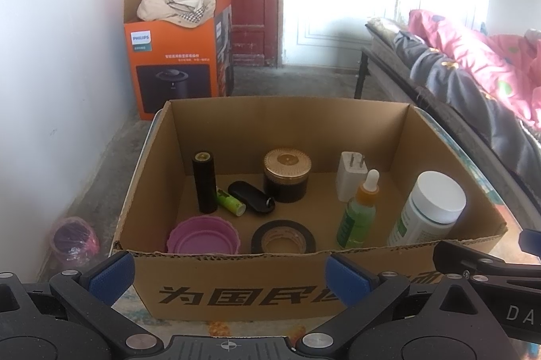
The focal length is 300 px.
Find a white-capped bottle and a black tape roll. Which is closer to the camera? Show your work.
White-capped bottle: pixel (430, 208), depth ≈ 19.6 cm
Black tape roll: pixel (284, 238), depth ≈ 29.6 cm
Comparison: 19.6 < 29.6
Closer: white-capped bottle
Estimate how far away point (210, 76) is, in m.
1.24
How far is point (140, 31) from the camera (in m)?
1.12
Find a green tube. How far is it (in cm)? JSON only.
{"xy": [229, 202], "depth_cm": 33.1}
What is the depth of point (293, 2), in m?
1.63
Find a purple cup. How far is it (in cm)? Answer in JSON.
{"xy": [203, 237], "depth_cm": 29.9}
